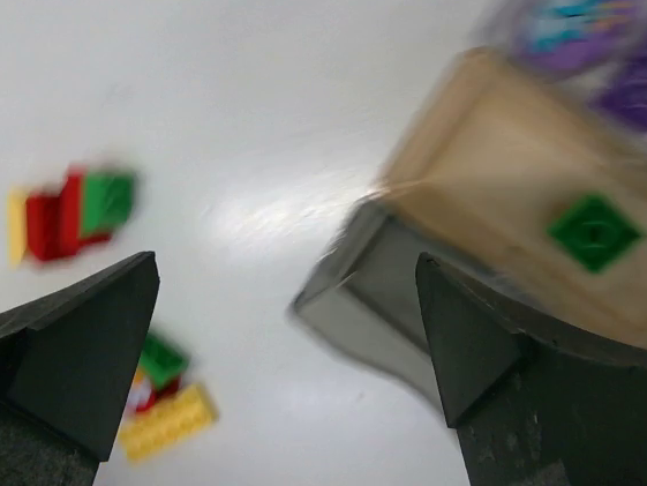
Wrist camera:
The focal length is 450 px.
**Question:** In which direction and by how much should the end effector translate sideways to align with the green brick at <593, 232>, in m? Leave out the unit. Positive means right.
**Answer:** +0.155

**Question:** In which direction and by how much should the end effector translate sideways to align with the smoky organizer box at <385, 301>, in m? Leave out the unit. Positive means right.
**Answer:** +0.057

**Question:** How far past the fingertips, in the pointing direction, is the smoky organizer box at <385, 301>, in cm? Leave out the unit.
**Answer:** 5.6

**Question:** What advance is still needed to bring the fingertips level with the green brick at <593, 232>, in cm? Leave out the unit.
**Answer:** 5.8

